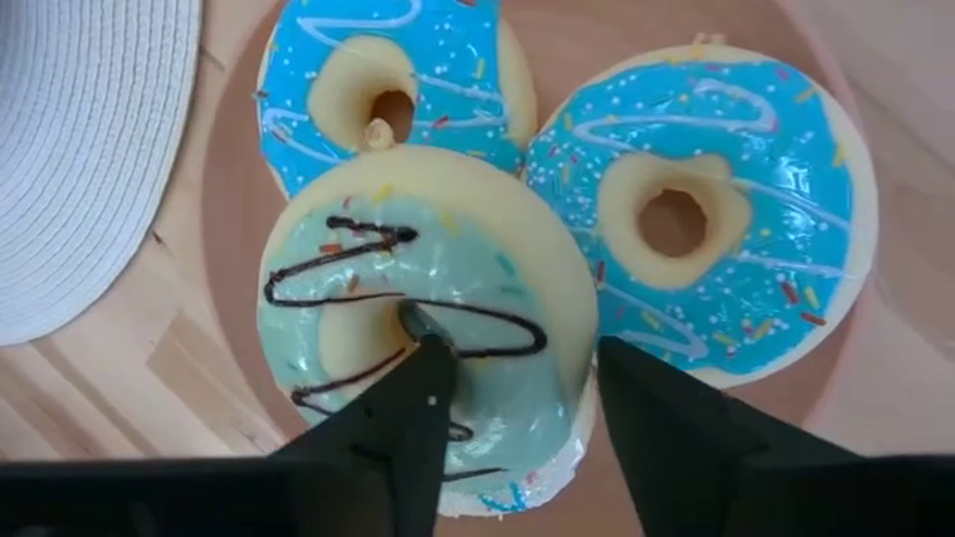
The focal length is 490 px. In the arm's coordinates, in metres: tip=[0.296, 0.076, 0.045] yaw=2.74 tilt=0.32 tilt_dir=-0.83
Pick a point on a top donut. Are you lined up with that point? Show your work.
Top donut: at (508, 269)
Going straight down, the gripper lands at: (526, 353)
Error right in the picture ≈ -0.001 m
Error up in the picture ≈ 0.022 m
Picture right, in the arm's axes = (cos(yaw), sin(yaw)) = (cos(2.74), sin(2.74)) = (-0.920, 0.391)
Picture up, in the arm's axes = (-sin(yaw), cos(yaw)) = (-0.391, -0.920)
Move = error right · picture right + error up · picture up = -0.001 · (-0.920, 0.391) + 0.022 · (-0.391, -0.920) = (-0.008, -0.021) m
Target = tip + move = (0.296, 0.076) + (-0.008, -0.021) = (0.288, 0.055) m
Length of the move = √((-0.008)² + (-0.021)²) = 0.022 m
Lined up (within 0.02 m)? 0.022 ≥ 0.02, so no
